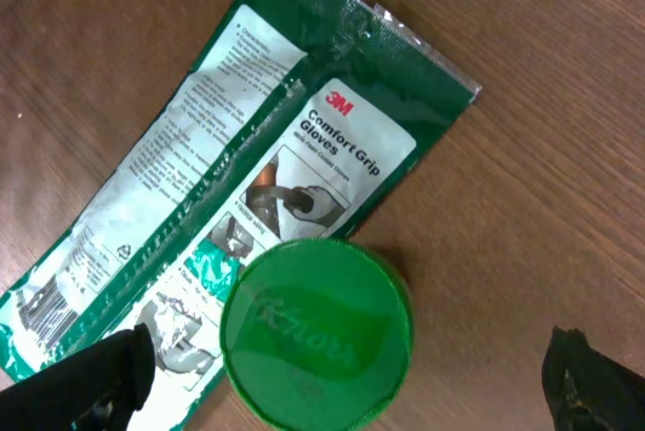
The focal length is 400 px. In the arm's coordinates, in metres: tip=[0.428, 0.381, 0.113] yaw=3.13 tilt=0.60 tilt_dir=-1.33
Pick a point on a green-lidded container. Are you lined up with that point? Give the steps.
Green-lidded container: pixel (315, 323)
Going straight down, the gripper lands at: (355, 335)
Offset right in the image ≈ -0.013 m
Offset up in the image ≈ 0.004 m
Image right, in the arm's axes = (cos(yaw), sin(yaw)) = (cos(3.13), sin(3.13)) = (-1.000, 0.012)
Image up, in the arm's axes = (-sin(yaw), cos(yaw)) = (-0.012, -1.000)
Move = offset right · image right + offset up · image up = -0.013 · (-1.000, 0.012) + 0.004 · (-0.012, -1.000) = (0.013, -0.004) m
New position = tip + move = (0.428, 0.381) + (0.013, -0.004) = (0.441, 0.377) m
Length of the move = √(0.013² + (-0.004)²) = 0.014 m
Lined up (within 0.02 m)? 0.014 < 0.02, so yes
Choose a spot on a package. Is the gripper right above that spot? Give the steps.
Package: pixel (315, 102)
Going straight down, the gripper lands at: (355, 335)
Offset right in the image ≈ -0.031 m
Offset up in the image ≈ 0.113 m
Image right, in the arm's axes = (cos(yaw), sin(yaw)) = (cos(3.13), sin(3.13)) = (-1.000, 0.012)
Image up, in the arm's axes = (-sin(yaw), cos(yaw)) = (-0.012, -1.000)
Move = offset right · image right + offset up · image up = -0.031 · (-1.000, 0.012) + 0.113 · (-0.012, -1.000) = (0.030, -0.113) m
New position = tip + move = (0.428, 0.381) + (0.030, -0.113) = (0.458, 0.268) m
Length of the move = √(0.030² + (-0.113)²) = 0.117 m
Lined up (within 0.02 m)? 0.117 ≥ 0.02, so no
